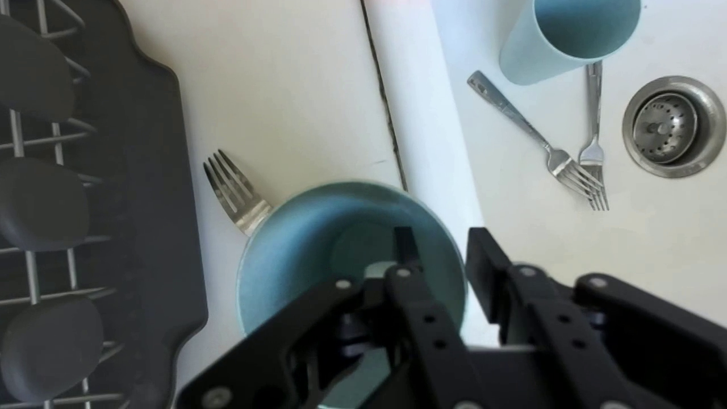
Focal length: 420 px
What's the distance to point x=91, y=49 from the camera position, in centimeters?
Depth: 24.1 centimeters.
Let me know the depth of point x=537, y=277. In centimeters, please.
The depth is 12.5 centimeters.
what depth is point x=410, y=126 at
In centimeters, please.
Depth: 27.1 centimeters.
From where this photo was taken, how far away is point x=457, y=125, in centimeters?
Roughly 27.4 centimeters from the viewpoint.
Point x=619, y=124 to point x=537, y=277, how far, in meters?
My estimate is 0.419 meters.
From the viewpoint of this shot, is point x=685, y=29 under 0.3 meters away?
nope
